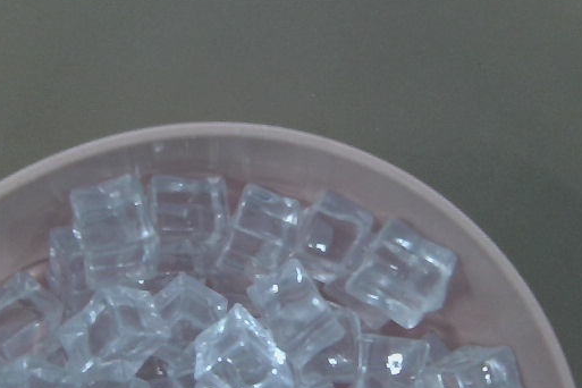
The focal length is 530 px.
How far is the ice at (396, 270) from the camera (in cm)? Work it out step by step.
True size ≈ 2.7 cm
Endpoints: (367, 252), (443, 299)
Size in pixels = √((443 - 367)² + (299 - 252)²) = 89 px
Depth = focal length · true size / size in pixels = 530 · 2.7 / 89 = 16.1 cm
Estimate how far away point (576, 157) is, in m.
0.26
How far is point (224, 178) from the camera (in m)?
0.16
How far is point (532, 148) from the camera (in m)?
0.26
